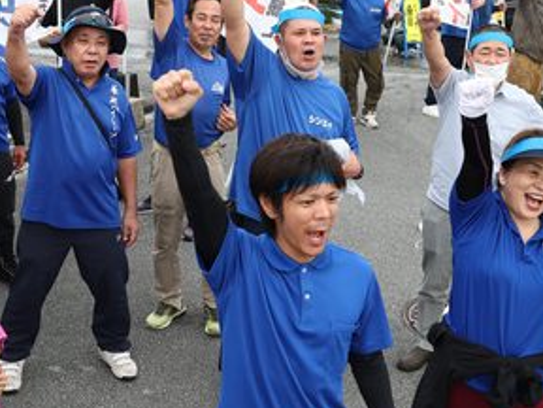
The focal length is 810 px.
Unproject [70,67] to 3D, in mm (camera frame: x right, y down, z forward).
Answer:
(-928, -632, 3670)

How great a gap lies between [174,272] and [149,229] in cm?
146

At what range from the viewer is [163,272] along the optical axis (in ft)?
15.4

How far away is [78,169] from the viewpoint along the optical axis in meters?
3.69

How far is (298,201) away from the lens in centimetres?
198

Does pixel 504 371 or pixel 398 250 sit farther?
pixel 398 250

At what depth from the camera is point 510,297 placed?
271cm

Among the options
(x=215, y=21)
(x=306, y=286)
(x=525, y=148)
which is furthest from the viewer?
(x=215, y=21)

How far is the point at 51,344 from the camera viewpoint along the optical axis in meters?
4.36

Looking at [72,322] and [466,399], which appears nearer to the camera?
[466,399]

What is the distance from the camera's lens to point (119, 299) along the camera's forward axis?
4031 millimetres

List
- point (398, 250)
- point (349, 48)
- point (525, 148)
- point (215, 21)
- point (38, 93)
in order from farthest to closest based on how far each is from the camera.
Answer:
point (349, 48), point (398, 250), point (215, 21), point (38, 93), point (525, 148)

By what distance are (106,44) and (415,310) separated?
233 cm

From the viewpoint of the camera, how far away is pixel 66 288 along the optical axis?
5.03 meters

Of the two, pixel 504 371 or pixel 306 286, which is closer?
pixel 306 286

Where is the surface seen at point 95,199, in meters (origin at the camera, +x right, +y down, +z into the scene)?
(-0.84, -0.02, 3.78)

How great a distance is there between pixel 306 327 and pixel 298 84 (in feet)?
5.56

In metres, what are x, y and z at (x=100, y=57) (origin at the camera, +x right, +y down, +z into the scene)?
(-0.78, -0.67, 3.65)

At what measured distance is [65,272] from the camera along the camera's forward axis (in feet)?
17.1

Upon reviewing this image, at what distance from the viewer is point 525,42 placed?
8540mm

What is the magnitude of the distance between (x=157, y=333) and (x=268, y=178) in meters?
2.81

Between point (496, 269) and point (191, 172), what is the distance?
1.21 m

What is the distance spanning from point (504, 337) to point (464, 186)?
511 millimetres
